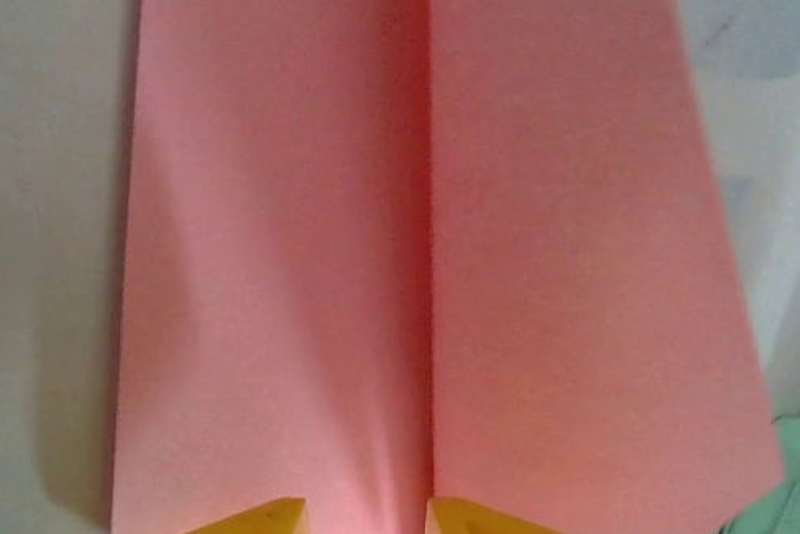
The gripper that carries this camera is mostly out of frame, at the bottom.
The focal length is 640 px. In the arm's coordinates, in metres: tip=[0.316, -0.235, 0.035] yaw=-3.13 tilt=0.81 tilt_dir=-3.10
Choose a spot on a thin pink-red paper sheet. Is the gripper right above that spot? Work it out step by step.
Thin pink-red paper sheet: at (302, 228)
Spot straight below the gripper: (292, 478)
Offset right in the image ≈ 0.005 m
Offset up in the image ≈ 0.042 m
Image right, in the arm's axes = (cos(yaw), sin(yaw)) = (cos(-3.13), sin(-3.13)) = (-1.000, -0.012)
Image up, in the arm's axes = (-sin(yaw), cos(yaw)) = (0.012, -1.000)
Move = offset right × image right + offset up × image up = 0.005 × (-1.000, -0.012) + 0.042 × (0.012, -1.000) = (-0.004, -0.042) m
New position = tip + move = (0.316, -0.235) + (-0.004, -0.042) = (0.312, -0.277) m
Distance to move = √((-0.004)² + (-0.042)²) = 0.042 m
Lined up (within 0.02 m)? 0.042 ≥ 0.02, so no
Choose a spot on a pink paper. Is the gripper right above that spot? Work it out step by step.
Pink paper: at (278, 354)
Spot straight below the gripper: (292, 478)
Offset right in the image ≈ -0.001 m
Offset up in the image ≈ 0.024 m
Image right, in the arm's axes = (cos(yaw), sin(yaw)) = (cos(-3.13), sin(-3.13)) = (-1.000, -0.012)
Image up, in the arm's axes = (-sin(yaw), cos(yaw)) = (0.012, -1.000)
Move = offset right × image right + offset up × image up = -0.001 × (-1.000, -0.012) + 0.024 × (0.012, -1.000) = (0.001, -0.024) m
New position = tip + move = (0.316, -0.235) + (0.001, -0.024) = (0.317, -0.259) m
Distance to move = √(0.001² + (-0.024)²) = 0.024 m
Lined up (within 0.02 m)? 0.024 ≥ 0.02, so no
